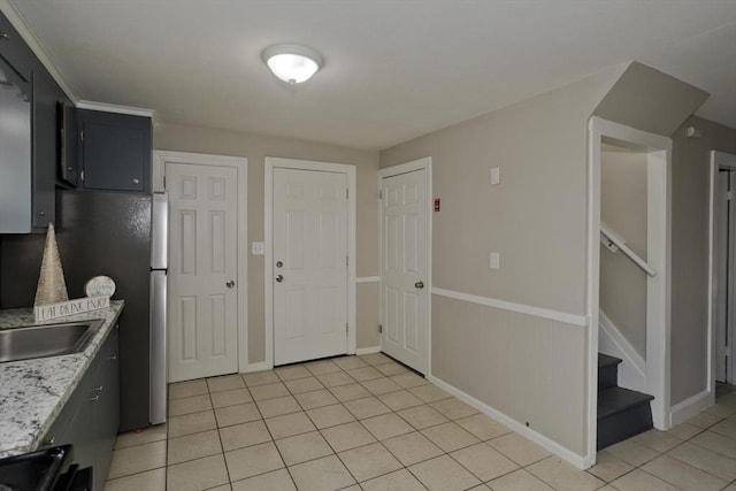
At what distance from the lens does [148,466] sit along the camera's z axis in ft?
7.42

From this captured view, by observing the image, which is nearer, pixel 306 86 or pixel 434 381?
pixel 306 86

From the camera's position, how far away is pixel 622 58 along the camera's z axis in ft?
6.71

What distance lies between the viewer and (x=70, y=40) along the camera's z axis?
6.36 feet

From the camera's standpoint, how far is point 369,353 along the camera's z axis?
436 centimetres

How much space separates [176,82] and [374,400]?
272 centimetres

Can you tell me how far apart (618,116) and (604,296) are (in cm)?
154

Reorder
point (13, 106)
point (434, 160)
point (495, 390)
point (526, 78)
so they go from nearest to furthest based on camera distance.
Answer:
point (13, 106) < point (526, 78) < point (495, 390) < point (434, 160)

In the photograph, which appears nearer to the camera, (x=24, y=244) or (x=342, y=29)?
(x=342, y=29)

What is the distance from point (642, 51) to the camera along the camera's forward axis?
197 centimetres

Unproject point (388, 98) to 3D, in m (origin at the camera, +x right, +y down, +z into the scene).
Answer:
(0.14, -1.02, 2.70)

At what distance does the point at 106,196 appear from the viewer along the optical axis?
8.31 feet

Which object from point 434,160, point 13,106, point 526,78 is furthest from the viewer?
point 434,160

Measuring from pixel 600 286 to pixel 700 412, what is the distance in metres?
1.17

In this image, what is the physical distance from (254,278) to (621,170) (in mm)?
3309

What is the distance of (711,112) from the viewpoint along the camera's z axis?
2934 mm

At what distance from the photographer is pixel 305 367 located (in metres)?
3.93

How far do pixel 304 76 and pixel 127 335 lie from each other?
2019mm

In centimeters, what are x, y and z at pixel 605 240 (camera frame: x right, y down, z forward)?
(190, -4, 311)

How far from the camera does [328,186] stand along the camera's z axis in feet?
13.4

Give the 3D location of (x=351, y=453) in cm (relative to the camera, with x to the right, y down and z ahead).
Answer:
(-10, 129, 242)

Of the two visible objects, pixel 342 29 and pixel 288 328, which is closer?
pixel 342 29

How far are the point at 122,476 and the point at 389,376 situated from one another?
2206mm
